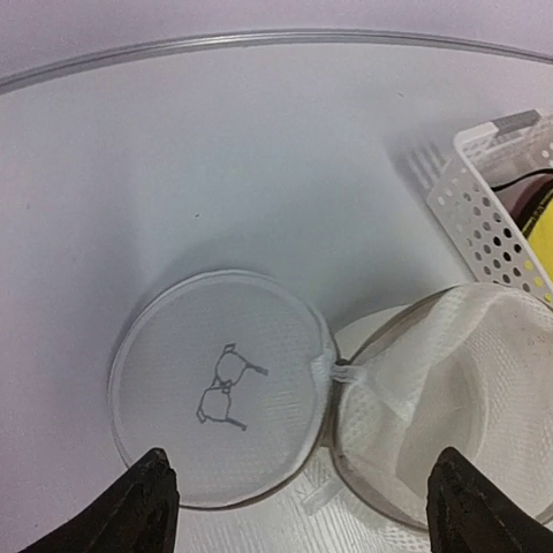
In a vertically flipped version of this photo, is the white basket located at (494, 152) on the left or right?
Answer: right
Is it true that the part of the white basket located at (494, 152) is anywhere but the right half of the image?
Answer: no
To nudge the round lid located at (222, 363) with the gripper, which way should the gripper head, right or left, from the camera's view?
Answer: left
